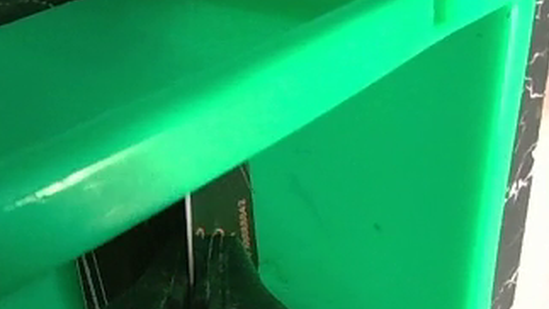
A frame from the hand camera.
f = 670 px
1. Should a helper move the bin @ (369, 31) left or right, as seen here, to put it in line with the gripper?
Left
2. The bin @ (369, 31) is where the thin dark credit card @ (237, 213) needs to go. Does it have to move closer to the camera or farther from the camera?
Closer
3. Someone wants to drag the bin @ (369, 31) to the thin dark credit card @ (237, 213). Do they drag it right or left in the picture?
Left
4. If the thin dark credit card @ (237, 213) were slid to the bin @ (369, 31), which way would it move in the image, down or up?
Up
